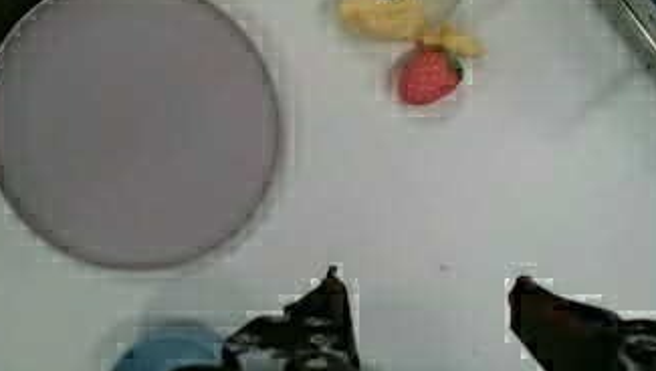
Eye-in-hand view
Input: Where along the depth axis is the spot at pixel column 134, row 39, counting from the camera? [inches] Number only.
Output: 20.3
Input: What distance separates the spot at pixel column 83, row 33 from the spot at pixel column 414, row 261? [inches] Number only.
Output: 13.4
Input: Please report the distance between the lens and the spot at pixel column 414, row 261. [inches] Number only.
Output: 21.6
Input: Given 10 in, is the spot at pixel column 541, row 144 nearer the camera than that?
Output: No
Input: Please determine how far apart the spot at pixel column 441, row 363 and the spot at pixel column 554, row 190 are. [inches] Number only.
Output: 7.2
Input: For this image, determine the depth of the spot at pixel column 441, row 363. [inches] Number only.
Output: 21.5
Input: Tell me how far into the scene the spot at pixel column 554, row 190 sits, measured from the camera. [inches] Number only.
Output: 21.8
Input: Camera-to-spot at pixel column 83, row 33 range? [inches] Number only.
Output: 20.1
